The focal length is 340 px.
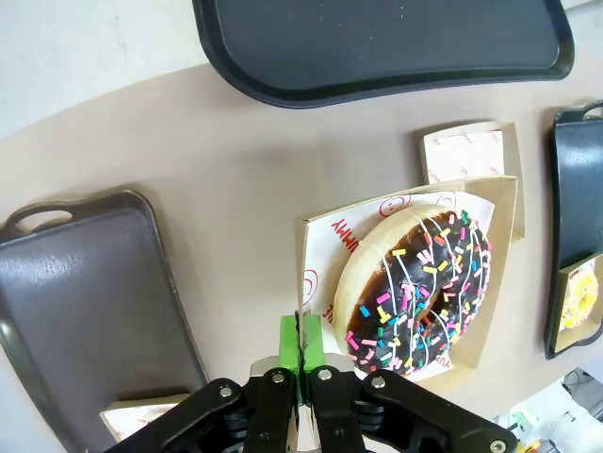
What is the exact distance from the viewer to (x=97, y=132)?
300 millimetres

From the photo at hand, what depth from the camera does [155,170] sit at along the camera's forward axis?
1.039 feet

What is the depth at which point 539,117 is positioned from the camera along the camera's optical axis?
35.7 cm

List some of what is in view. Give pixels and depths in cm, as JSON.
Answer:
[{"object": "cardboard box", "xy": [504, 245], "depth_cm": 17.8}]

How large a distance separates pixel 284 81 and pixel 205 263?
0.200 metres

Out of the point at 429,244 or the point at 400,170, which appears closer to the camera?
the point at 429,244

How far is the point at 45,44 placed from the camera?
0.879 ft

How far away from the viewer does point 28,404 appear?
0.350m

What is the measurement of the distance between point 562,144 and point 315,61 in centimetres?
35.7

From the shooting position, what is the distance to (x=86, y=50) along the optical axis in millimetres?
279

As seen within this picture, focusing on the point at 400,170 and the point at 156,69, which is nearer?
the point at 156,69

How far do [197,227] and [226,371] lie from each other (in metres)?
0.173

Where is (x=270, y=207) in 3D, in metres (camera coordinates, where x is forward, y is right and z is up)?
(0.339, -0.029, 0.024)

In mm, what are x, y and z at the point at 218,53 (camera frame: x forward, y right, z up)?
(298, -81, 174)

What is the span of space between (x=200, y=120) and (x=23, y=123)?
0.726ft

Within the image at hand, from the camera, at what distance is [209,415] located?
0.276 ft

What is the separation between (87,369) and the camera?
0.347 meters
